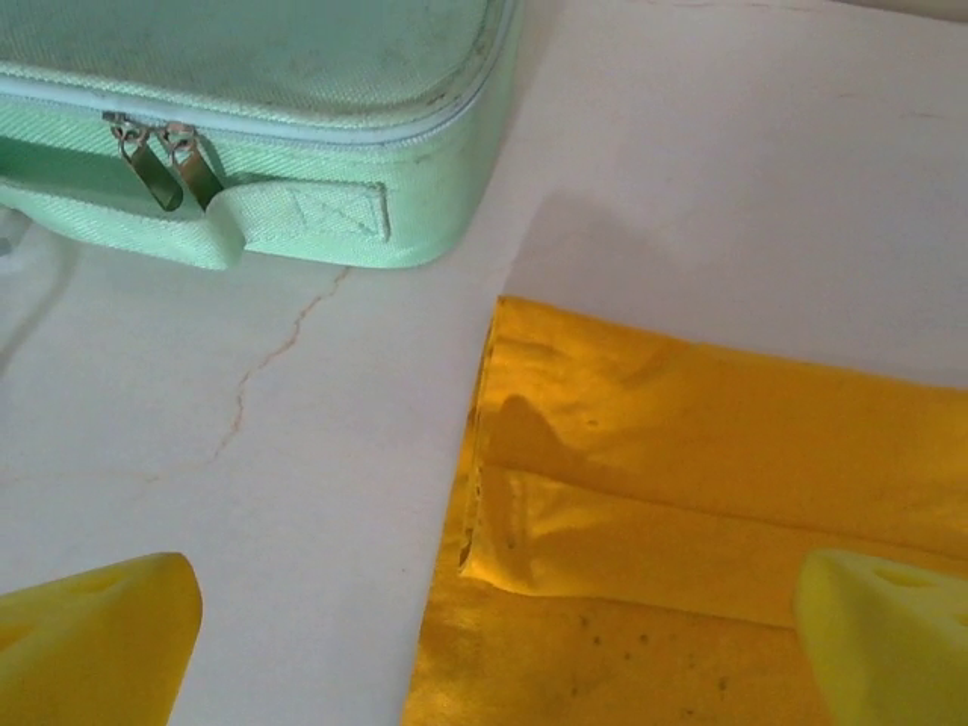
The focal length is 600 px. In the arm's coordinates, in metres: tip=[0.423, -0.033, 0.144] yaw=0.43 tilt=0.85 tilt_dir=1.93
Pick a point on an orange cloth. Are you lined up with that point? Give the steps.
Orange cloth: at (651, 483)
Spot straight below the gripper: (468, 600)
Gap right in the image ≈ 0.068 m
Gap up in the image ≈ 0.040 m
Image right, in the arm's axes = (cos(yaw), sin(yaw)) = (cos(0.43), sin(0.43)) = (0.909, 0.417)
Image up, in the arm's axes = (-sin(yaw), cos(yaw)) = (-0.417, 0.909)
Move = gap right × image right + gap up × image up = 0.068 × (0.909, 0.417) + 0.040 × (-0.417, 0.909) = (0.045, 0.065) m
Target = tip + move = (0.423, -0.033) + (0.045, 0.065) = (0.468, 0.032) m
Length of the move = √(0.045² + 0.065²) = 0.079 m
Lined up (within 0.02 m)? 0.079 ≥ 0.02, so no
